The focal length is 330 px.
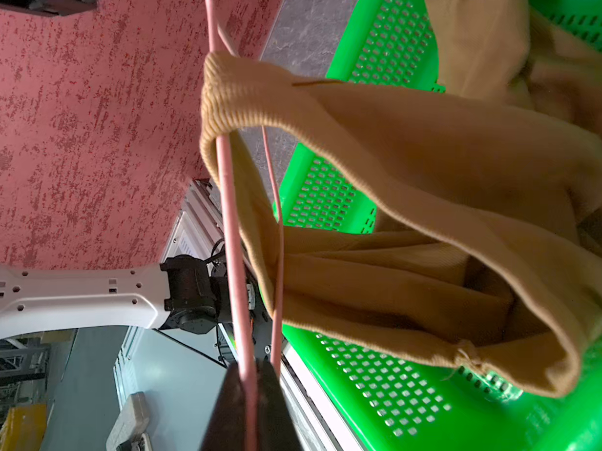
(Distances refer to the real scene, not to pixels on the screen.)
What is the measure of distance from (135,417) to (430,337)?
0.71m

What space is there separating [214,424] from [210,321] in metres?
0.35

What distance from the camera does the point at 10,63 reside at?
414 millimetres

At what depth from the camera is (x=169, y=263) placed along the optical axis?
40.8cm

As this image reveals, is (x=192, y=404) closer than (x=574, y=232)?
Yes

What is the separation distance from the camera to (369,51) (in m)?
0.32

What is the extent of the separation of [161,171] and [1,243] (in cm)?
32.3

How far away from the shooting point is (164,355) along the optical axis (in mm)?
696

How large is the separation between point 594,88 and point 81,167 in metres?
0.68

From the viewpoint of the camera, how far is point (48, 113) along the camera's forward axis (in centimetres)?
47.7

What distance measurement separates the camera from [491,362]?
20.9cm

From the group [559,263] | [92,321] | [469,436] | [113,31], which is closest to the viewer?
[559,263]

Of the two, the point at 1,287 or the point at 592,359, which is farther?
the point at 1,287

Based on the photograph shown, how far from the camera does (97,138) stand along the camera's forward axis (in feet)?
1.78

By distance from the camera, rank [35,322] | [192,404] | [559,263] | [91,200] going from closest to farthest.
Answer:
[192,404]
[559,263]
[35,322]
[91,200]

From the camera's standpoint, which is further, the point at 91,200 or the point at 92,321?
the point at 91,200

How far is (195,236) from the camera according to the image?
661 millimetres

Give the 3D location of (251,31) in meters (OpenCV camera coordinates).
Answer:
(-0.101, -0.362, 0.619)

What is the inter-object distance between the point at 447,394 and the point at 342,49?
0.30 metres

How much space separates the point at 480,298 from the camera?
0.23 meters

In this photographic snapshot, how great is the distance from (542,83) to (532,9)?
67 mm

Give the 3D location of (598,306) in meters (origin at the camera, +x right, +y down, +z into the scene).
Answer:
(0.147, 0.037, 0.199)

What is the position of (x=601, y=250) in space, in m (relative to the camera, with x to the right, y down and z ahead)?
(0.170, 0.012, 0.225)
